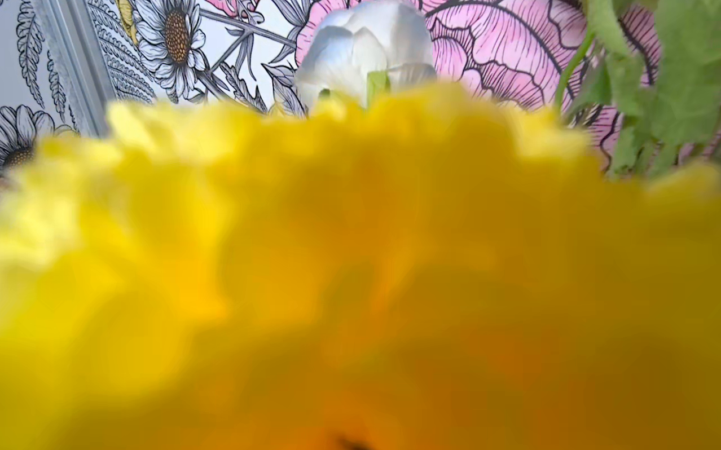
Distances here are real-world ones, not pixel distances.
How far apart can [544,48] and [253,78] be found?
0.266 m

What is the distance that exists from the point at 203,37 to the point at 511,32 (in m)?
0.306

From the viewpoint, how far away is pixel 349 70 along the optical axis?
0.661ft

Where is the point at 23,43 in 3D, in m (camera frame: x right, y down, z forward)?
(-0.391, -0.192, 0.478)

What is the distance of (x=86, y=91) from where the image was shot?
0.515m

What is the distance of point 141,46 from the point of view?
1.542 ft

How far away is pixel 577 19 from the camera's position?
246 millimetres

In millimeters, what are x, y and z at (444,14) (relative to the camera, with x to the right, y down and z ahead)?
(60, -136, 287)

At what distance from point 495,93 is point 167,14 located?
354 millimetres

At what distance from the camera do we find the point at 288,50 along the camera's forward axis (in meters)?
0.366

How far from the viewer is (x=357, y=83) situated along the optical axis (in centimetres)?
20.2

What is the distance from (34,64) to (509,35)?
1.762 feet

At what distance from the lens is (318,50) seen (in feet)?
0.679

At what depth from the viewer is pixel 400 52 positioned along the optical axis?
8.16 inches

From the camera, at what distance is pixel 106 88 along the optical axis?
1.728 ft

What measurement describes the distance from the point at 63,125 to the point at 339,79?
0.486m

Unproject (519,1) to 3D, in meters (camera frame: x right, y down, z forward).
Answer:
(0.103, -0.131, 0.260)
